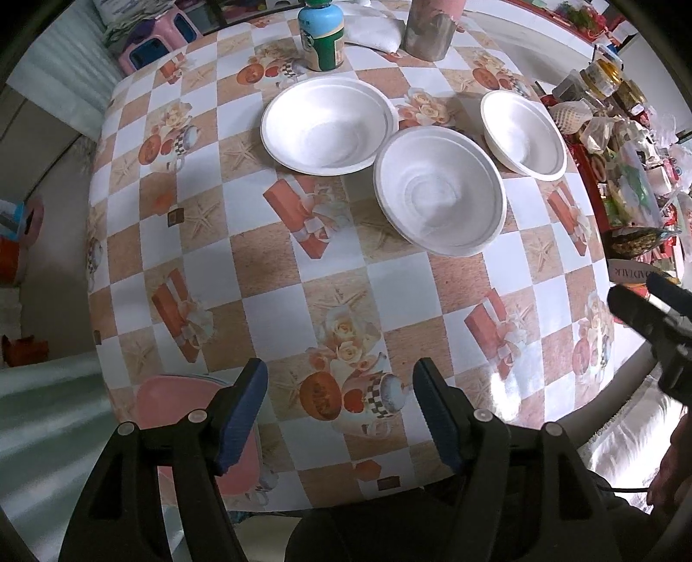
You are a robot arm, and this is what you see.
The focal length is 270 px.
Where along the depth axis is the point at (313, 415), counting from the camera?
244 mm.
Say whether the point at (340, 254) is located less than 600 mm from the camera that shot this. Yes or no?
Yes.
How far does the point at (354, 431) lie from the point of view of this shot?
243 mm.
